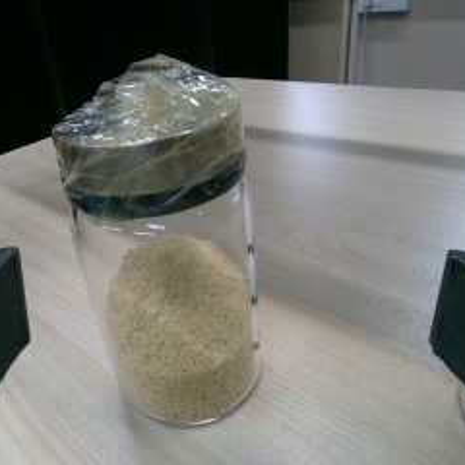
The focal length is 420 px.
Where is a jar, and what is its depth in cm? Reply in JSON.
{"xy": [150, 144], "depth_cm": 10.2}
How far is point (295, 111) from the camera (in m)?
0.471
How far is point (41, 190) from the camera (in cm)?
36.0
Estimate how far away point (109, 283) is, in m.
0.126
